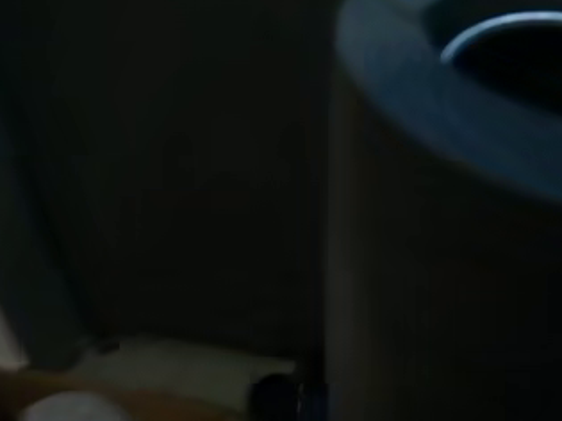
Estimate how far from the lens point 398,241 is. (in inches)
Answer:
roughly 2 in
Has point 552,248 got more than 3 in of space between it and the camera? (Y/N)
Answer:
N
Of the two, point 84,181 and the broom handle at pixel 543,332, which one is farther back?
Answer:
point 84,181
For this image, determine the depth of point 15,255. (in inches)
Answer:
roughly 35 in
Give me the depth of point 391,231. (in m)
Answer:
roughly 0.04 m
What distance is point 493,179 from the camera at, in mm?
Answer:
roughly 35 mm
